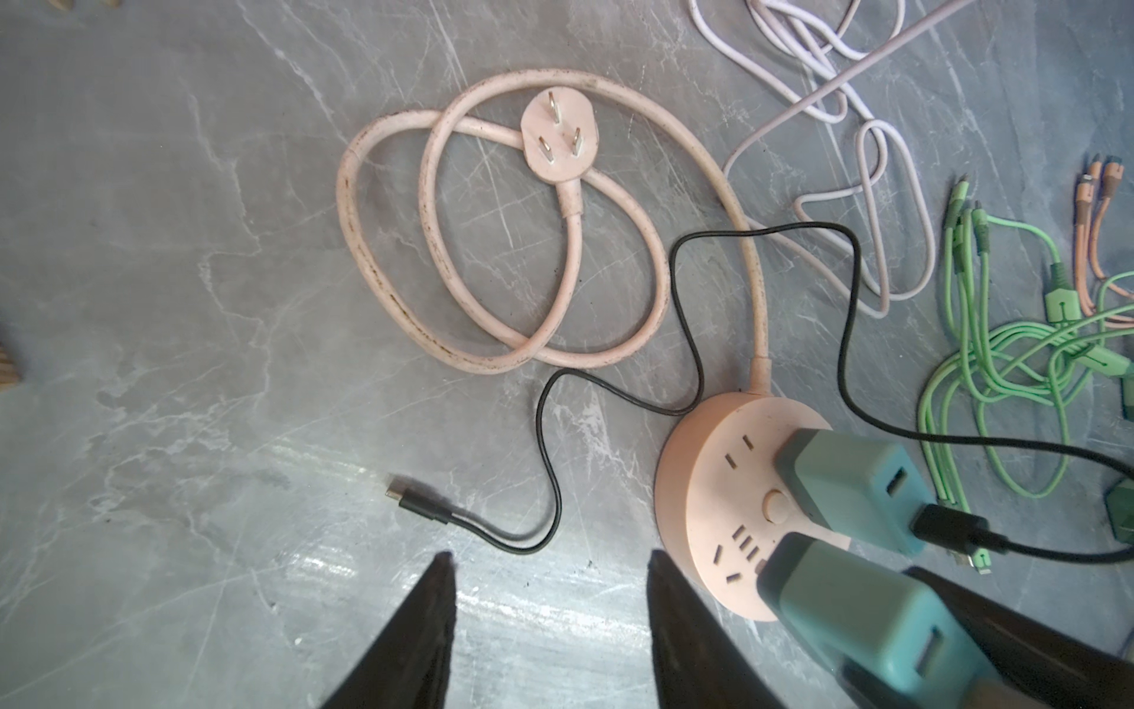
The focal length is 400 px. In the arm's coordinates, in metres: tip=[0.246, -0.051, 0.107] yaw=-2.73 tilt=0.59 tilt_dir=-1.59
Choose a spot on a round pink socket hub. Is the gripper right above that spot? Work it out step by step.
Round pink socket hub: pixel (712, 485)
Where the gripper would land: (493, 477)
Error right in the image ≈ 0.099 m
Error up in the image ≈ -0.004 m
Image right, in the arm's axes = (cos(yaw), sin(yaw)) = (cos(-2.73), sin(-2.73)) = (-0.916, -0.400)
Image up, in the arm's axes = (-sin(yaw), cos(yaw)) = (0.400, -0.916)
Move = error right × image right + error up × image up = 0.099 × (-0.916, -0.400) + (-0.004) × (0.400, -0.916) = (-0.092, -0.036) m
New position = tip + move = (0.246, -0.051) + (-0.092, -0.036) = (0.154, -0.087) m
Length of the move = √((-0.092)² + (-0.036)²) = 0.099 m
Lined up (within 0.02 m)? 0.099 ≥ 0.02, so no
